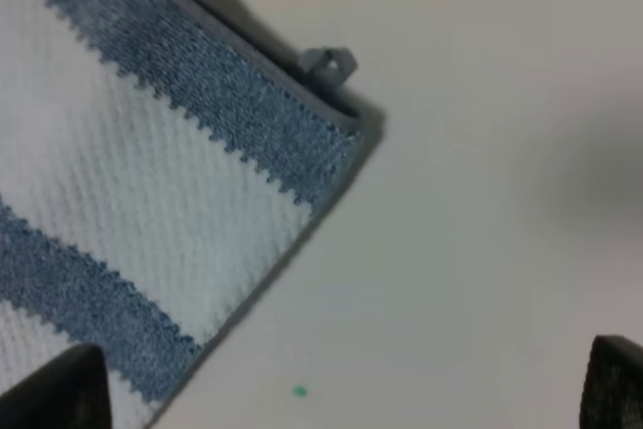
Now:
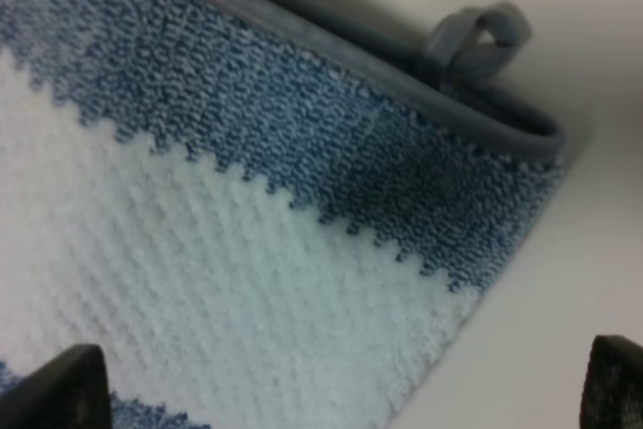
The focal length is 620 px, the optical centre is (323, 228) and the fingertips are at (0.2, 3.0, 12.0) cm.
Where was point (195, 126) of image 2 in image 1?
[163, 78]
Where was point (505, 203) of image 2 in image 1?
[327, 151]
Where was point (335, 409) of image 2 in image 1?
[217, 277]
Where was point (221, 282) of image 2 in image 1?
[160, 180]
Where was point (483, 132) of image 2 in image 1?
[317, 107]
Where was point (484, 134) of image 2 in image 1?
[318, 108]
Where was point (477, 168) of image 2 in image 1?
[313, 127]
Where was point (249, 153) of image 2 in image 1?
[191, 102]
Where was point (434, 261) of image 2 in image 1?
[287, 184]
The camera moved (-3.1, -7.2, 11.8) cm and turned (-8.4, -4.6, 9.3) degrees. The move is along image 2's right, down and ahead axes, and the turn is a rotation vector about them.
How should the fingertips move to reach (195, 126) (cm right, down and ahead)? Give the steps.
In image 1: (163, 78)
Lens distortion: small
Without the rotation = (163, 78) rotated by (8.4, 4.6, -9.3) degrees = (179, 7)
Parallax in y = 7 − 126 = -119 px
Pixels from centre = 7 − 228 = -221 px
Depth = (focal length × move down − pixels from centre × move ahead) ÷ parallax = (620 × (-7.2) − (-221) × 11.8) ÷ (-119) = (-4464 − (-2607.8)) ÷ (-119) = -1856.2 ÷ (-119) = 15.6 cm
Right of the camera = (x − centre x) × depth ÷ focal length = (195 − 323) × 15.6 ÷ 620 = -3.2 cm
Down from the camera = (y − centre y) × depth ÷ focal length = (126 − 228) × 15.6 ÷ 620 = -2.6 cm
Offset = (right, down, depth) − fingertips = (-3.2, -2.6, 15.6) − (0.2, 3.0, 12.0) = (-3.4, -5.6, 3.6) cm
Between the fingers? no
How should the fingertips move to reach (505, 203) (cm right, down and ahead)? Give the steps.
In image 1: (327, 151)
Lens distortion: small
Without the rotation = (327, 151) rotated by (8.4, 4.6, -9.3) degrees = (357, 53)
Parallax in y = 53 − 203 = -150 px
Pixels from centre = 53 − 228 = -175 px
Depth = (focal length × move down − pixels from centre × move ahead) ÷ parallax = (620 × (-7.2) − (-175) × 11.8) ÷ (-150) = (-4464 − (-2065)) ÷ (-150) = -2399 ÷ (-150) = 16.0 cm
Right of the camera = (x − centre x) × depth ÷ focal length = (505 − 323) × 16.0 ÷ 620 = 4.7 cm
Down from the camera = (y − centre y) × depth ÷ focal length = (203 − 228) × 16.0 ÷ 620 = -0.6 cm
Offset = (right, down, depth) − fingertips = (4.7, -0.6, 16.0) − (0.2, 3.0, 12.0) = (4.5, -3.6, 4.0) cm
Between the fingers? no
